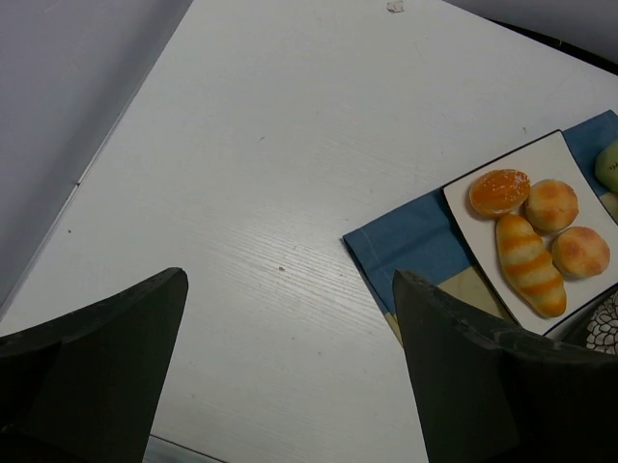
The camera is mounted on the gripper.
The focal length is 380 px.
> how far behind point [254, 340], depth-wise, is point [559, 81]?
My estimate is 0.156 metres.
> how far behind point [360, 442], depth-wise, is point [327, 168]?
My estimate is 0.078 metres.
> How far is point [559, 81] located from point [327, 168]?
Straight line: 0.404 metres.
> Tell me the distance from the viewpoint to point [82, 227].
Approximately 0.428 metres.
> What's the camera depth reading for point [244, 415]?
I'd estimate 0.400 metres.
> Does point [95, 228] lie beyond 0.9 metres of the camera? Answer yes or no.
No
